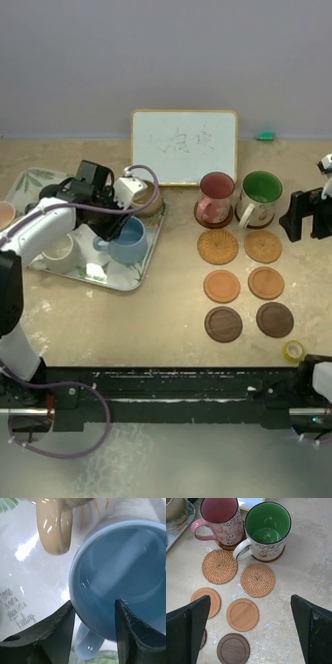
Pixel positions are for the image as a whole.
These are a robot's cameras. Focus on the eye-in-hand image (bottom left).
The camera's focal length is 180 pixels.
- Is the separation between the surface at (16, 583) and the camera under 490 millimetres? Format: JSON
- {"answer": true}
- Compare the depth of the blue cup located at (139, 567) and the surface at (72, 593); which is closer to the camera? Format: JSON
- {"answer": "surface at (72, 593)"}
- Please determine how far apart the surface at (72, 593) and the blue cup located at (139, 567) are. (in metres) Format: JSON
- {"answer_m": 0.08}
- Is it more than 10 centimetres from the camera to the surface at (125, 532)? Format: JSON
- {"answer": true}
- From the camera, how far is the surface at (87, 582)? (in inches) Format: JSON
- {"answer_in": 7}
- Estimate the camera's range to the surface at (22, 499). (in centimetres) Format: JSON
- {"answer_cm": 20}
